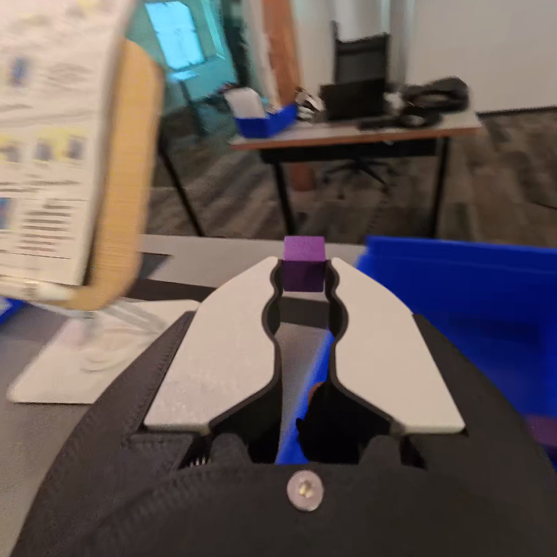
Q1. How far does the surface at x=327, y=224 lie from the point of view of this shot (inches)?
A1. 94.4 in

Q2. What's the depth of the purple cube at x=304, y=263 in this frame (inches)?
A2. 5.4 in

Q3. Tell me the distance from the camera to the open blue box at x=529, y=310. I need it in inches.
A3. 12.3 in

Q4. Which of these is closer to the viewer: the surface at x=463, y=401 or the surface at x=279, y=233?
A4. the surface at x=463, y=401

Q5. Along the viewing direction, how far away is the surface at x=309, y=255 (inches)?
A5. 5.4 in

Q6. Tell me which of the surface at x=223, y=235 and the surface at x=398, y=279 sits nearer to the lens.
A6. the surface at x=398, y=279

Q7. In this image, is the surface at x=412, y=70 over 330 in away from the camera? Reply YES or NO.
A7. NO

